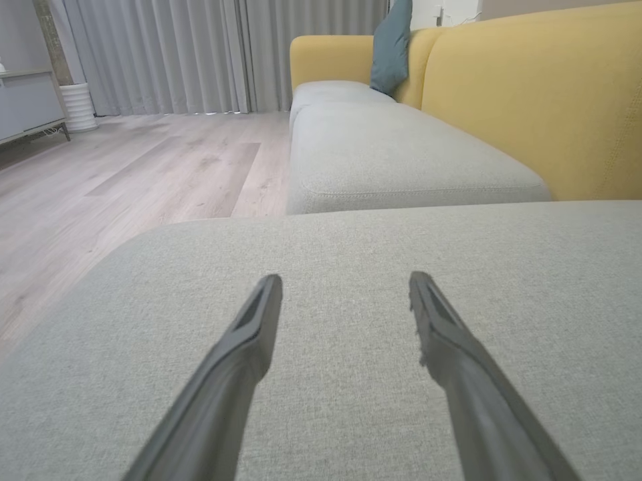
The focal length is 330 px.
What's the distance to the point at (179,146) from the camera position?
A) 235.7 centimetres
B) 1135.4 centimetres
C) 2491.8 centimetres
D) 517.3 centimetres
A
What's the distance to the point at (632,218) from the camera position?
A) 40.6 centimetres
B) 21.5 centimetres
A
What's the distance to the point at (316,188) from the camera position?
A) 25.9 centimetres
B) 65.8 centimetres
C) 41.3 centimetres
B
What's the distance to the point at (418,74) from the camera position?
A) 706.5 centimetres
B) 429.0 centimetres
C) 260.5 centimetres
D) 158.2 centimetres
D
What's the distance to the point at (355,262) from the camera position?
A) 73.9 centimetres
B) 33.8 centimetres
B
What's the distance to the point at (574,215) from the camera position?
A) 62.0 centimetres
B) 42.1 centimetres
B
